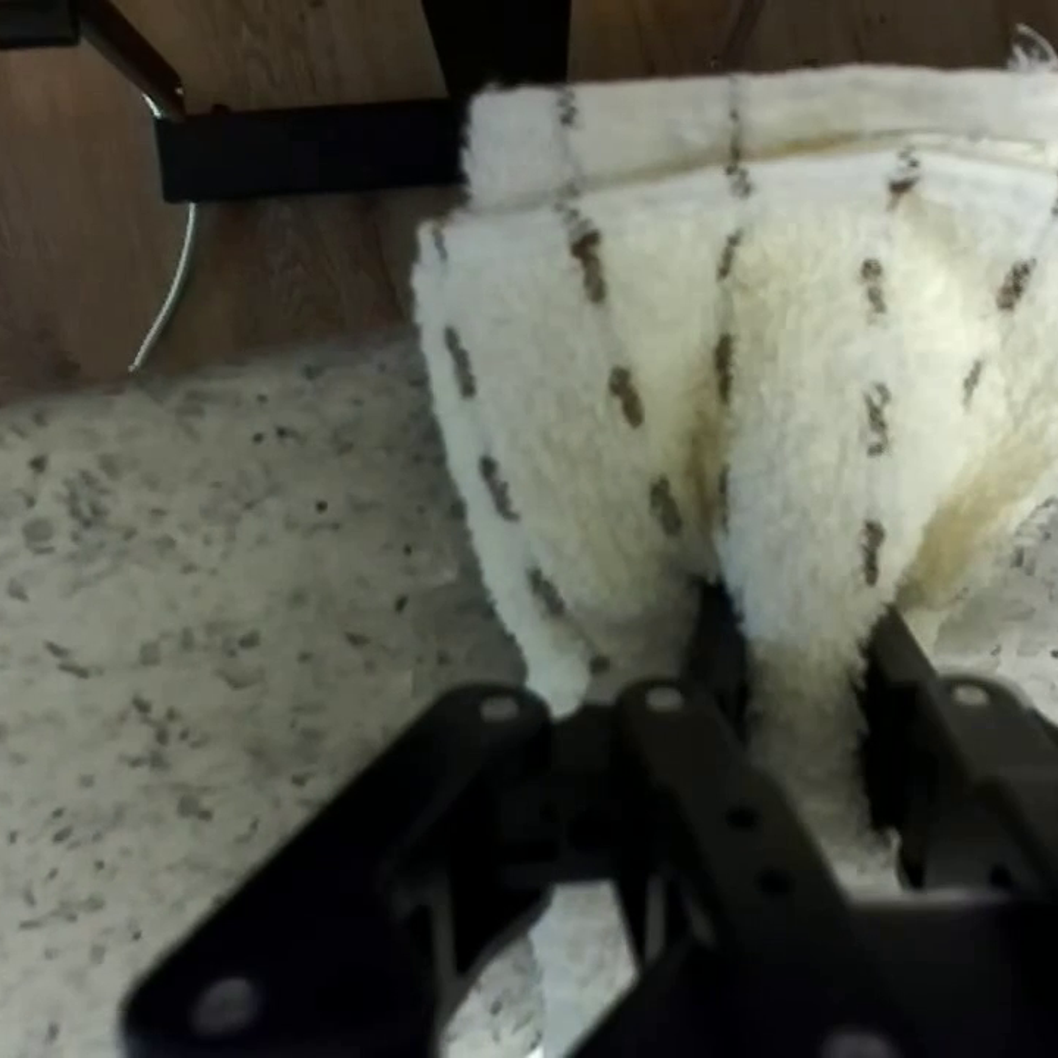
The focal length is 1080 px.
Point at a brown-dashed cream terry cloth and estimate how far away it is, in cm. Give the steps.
Location: (805, 288)
Endpoints: (469, 197), (1044, 505)
Size in pixels = sqrt((1044 - 469)^2 + (505 - 197)^2) = 652 px
True size ≈ 9.1 cm
Distance from the camera = focal length * true size / size in pixels = 1080 * 9.1 / 652 = 15.1 cm
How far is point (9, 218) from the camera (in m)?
1.015
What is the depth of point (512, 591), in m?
0.158
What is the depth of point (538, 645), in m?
0.159
